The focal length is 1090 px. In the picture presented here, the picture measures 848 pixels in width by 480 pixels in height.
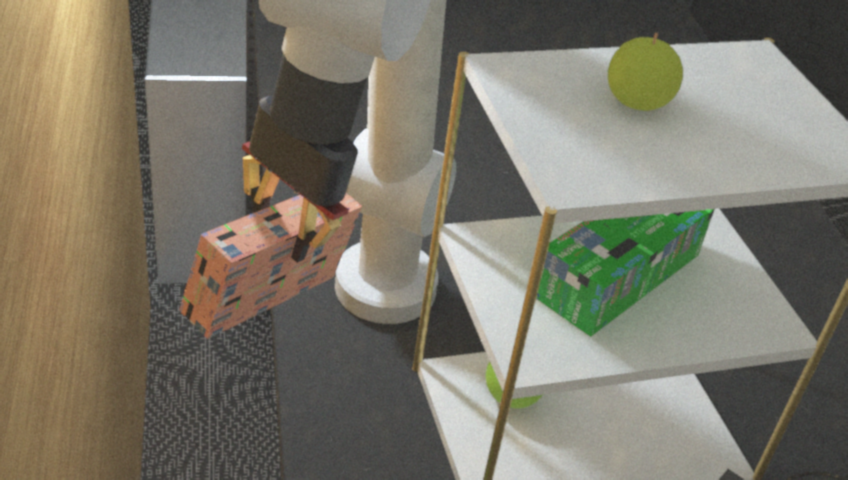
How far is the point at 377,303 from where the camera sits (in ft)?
4.359

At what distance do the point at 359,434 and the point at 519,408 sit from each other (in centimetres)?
18.6

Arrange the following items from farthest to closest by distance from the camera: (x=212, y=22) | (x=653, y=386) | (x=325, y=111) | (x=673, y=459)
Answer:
(x=212, y=22) → (x=653, y=386) → (x=673, y=459) → (x=325, y=111)

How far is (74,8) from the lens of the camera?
122.4 centimetres

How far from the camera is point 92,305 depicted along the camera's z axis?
1.355 metres

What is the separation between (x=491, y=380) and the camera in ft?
4.007

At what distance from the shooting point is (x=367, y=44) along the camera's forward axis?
82.8cm

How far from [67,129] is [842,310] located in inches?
31.73

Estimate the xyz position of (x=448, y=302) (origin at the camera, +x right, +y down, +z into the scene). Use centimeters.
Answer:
(3.1, 8.0, 139.3)

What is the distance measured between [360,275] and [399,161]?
0.205m

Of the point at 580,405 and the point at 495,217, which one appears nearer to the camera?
the point at 580,405

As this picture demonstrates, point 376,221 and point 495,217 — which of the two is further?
point 495,217

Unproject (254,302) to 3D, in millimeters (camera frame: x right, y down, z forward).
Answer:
(-156, 58, 1004)

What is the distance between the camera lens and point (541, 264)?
2.902 feet

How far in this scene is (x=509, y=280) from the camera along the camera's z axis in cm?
110.0

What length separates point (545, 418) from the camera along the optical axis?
4.071 feet

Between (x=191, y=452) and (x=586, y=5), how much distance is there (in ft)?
3.803
